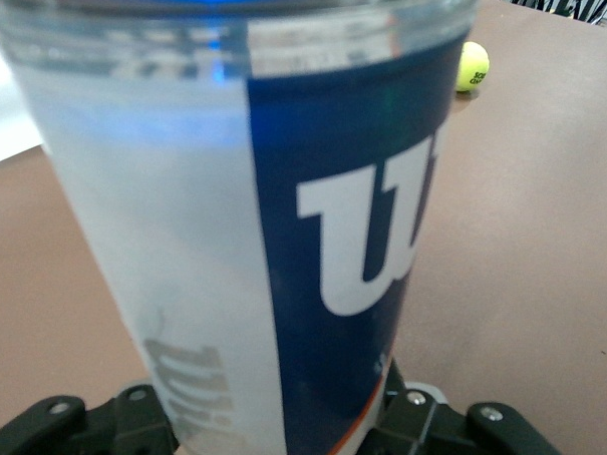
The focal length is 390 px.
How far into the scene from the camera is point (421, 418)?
0.340ft

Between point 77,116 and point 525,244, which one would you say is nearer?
point 77,116

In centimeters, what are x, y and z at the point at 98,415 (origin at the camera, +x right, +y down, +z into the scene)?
(-5.9, 5.4, 11.2)

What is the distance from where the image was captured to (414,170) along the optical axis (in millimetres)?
76

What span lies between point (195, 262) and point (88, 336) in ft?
0.84

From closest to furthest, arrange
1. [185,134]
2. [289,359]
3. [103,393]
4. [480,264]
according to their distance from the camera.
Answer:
[185,134] → [289,359] → [103,393] → [480,264]

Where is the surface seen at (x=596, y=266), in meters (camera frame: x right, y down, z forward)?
(0.269, 0.035, 0.347)

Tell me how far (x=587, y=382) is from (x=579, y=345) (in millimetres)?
30

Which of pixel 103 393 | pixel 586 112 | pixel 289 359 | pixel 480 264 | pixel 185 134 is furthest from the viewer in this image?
pixel 586 112

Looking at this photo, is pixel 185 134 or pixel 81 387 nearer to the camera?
pixel 185 134

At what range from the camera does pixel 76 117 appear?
0.06 meters

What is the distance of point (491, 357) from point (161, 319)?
0.27m

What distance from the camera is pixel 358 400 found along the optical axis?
10.3cm

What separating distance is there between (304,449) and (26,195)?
0.39m

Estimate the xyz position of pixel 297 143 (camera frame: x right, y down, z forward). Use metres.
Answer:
(-0.001, -0.013, 0.063)

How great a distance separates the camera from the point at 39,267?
0.32m

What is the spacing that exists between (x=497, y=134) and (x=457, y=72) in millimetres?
478

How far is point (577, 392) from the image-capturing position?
26.5 cm

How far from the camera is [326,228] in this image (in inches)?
2.77

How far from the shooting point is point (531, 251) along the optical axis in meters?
0.36

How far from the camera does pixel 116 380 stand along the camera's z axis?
258mm

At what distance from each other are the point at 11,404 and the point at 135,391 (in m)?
0.20

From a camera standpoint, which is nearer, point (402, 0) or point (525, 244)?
point (402, 0)
